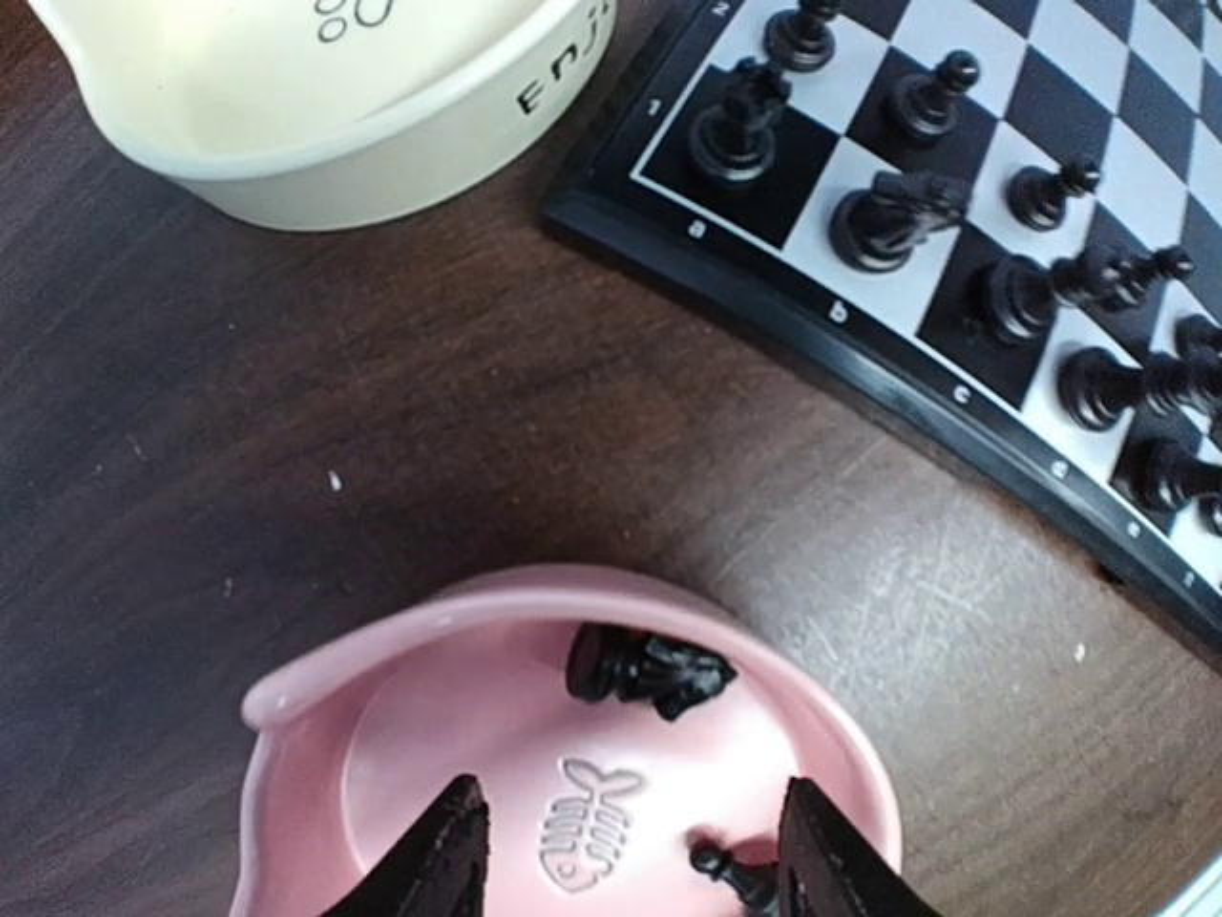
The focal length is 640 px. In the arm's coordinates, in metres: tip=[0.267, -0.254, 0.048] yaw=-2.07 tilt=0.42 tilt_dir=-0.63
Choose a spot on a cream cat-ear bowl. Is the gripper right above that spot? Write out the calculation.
Cream cat-ear bowl: at (316, 115)
Going straight down, the gripper lands at: (626, 727)
Offset right in the picture: about -0.070 m
Offset up in the picture: about 0.133 m
Picture right, in the arm's axes = (cos(yaw), sin(yaw)) = (cos(-2.07), sin(-2.07)) = (-0.479, -0.878)
Picture up, in the arm's axes = (-sin(yaw), cos(yaw)) = (0.878, -0.479)
Move = offset right * picture right + offset up * picture up = -0.070 * (-0.479, -0.878) + 0.133 * (0.878, -0.479) = (0.150, -0.002) m
Goal = tip + move = (0.267, -0.254) + (0.150, -0.002) = (0.417, -0.256) m
Distance to move = sqrt(0.150^2 + (-0.002)^2) = 0.150 m
Lined up (within 0.02 m)? 0.150 >= 0.02, so no
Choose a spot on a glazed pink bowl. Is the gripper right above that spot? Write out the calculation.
Glazed pink bowl: at (440, 692)
Going straight down, the gripper lands at: (626, 727)
Offset right in the picture: about -0.040 m
Offset up in the picture: about 0.007 m
Picture right, in the arm's axes = (cos(yaw), sin(yaw)) = (cos(-2.07), sin(-2.07)) = (-0.479, -0.878)
Picture up, in the arm's axes = (-sin(yaw), cos(yaw)) = (0.878, -0.479)
Move = offset right * picture right + offset up * picture up = -0.040 * (-0.479, -0.878) + 0.007 * (0.878, -0.479) = (0.025, 0.032) m
Goal = tip + move = (0.267, -0.254) + (0.025, 0.032) = (0.292, -0.222) m
Distance to move = sqrt(0.025^2 + 0.032^2) = 0.041 m
Lined up (within 0.02 m)? 0.041 >= 0.02, so no
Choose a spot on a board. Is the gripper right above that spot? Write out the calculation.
Board: at (1114, 81)
Going straight down, the gripper lands at: (626, 727)
Offset right in the picture: about 0.133 m
Offset up in the picture: about 0.163 m
Picture right, in the arm's axes = (cos(yaw), sin(yaw)) = (cos(-2.07), sin(-2.07)) = (-0.479, -0.878)
Picture up, in the arm's axes = (-sin(yaw), cos(yaw)) = (0.878, -0.479)
Move = offset right * picture right + offset up * picture up = 0.133 * (-0.479, -0.878) + 0.163 * (0.878, -0.479) = (0.079, -0.195) m
Goal = tip + move = (0.267, -0.254) + (0.079, -0.195) = (0.346, -0.449) m
Distance to move = sqrt(0.079^2 + (-0.195)^2) = 0.210 m
Lined up (within 0.02 m)? 0.210 >= 0.02, so no
